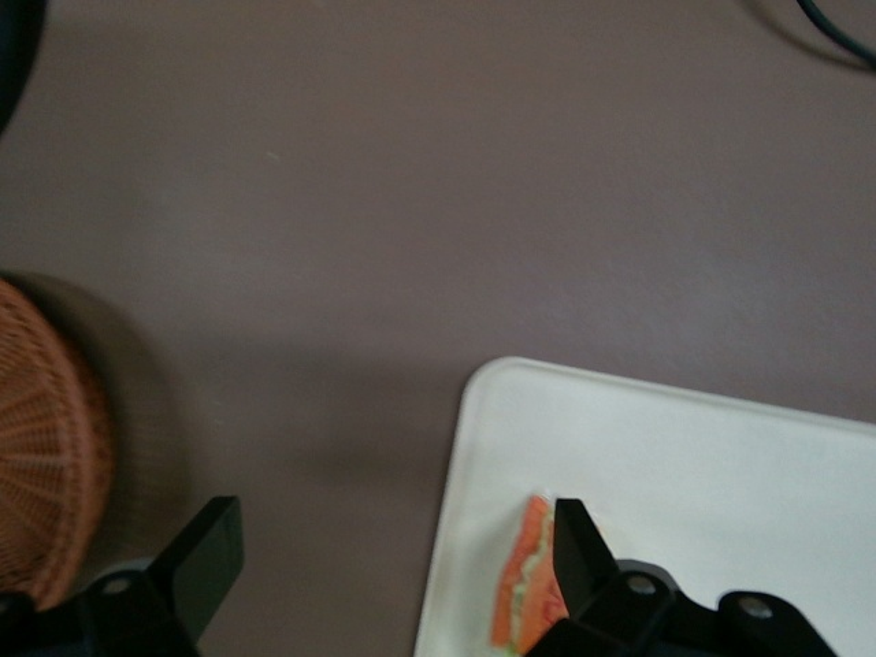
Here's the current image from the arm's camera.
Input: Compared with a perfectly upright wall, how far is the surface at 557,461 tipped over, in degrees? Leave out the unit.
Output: 89
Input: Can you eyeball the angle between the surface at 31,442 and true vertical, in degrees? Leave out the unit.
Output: 88
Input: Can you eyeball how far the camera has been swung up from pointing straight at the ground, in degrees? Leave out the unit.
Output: 7
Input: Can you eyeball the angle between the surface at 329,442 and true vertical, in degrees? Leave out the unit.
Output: 90
